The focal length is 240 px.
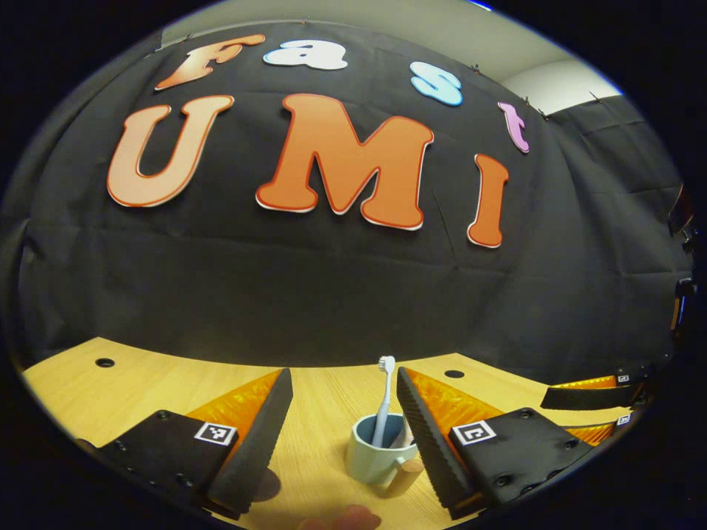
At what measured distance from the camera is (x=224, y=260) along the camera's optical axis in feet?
1.39

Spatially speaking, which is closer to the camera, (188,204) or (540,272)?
(188,204)

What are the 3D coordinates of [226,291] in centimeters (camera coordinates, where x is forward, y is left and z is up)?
(43.1, 26.0, -6.1)

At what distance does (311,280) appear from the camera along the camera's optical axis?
1.618 feet

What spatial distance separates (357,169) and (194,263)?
416mm

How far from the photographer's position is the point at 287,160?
0.43 meters

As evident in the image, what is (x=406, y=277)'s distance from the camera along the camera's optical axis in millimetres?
579

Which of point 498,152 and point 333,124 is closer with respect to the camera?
point 333,124

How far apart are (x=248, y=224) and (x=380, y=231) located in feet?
0.95

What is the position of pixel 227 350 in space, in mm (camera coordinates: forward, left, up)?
(451, 286, -222)

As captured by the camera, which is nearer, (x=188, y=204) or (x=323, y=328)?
(x=188, y=204)

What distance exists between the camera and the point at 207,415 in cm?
6.9

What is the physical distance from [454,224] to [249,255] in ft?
1.73

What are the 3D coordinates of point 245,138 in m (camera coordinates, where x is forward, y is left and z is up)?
(0.397, 0.225, 0.308)

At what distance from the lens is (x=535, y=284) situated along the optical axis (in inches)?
28.52

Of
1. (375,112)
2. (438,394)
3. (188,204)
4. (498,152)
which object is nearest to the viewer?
(438,394)

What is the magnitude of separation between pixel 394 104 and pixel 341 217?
41.0 centimetres

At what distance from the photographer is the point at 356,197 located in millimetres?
498

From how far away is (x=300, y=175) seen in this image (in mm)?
447

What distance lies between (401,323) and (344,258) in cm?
25.3

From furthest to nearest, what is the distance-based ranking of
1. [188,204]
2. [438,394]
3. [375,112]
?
1. [375,112]
2. [188,204]
3. [438,394]

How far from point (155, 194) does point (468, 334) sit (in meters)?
0.98

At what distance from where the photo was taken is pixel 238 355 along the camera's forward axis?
1.516 feet
